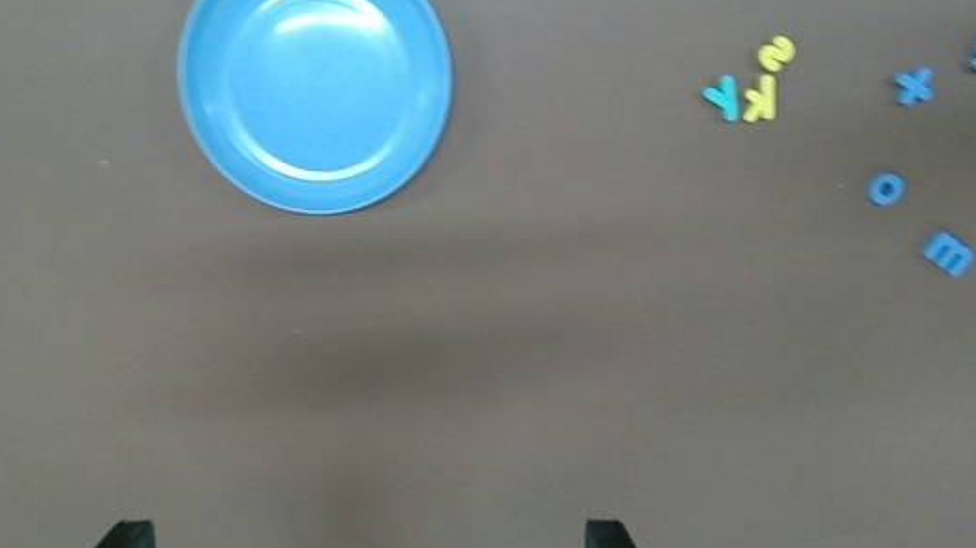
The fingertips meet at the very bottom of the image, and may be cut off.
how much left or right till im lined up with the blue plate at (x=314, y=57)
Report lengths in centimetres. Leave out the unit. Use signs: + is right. -6.8
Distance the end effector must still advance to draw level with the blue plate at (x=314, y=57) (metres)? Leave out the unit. 0.396
